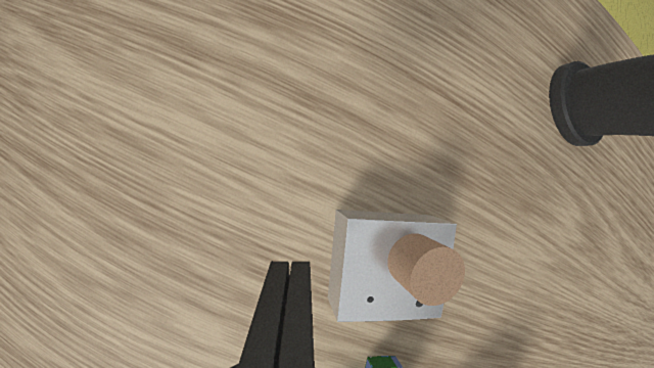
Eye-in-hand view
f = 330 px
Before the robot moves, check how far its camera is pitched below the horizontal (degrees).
81
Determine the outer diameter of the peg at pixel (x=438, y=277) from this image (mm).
35
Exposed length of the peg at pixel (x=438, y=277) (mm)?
39
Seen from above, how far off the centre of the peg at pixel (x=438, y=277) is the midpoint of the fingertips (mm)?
88
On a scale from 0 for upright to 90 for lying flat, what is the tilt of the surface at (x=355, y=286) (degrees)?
90
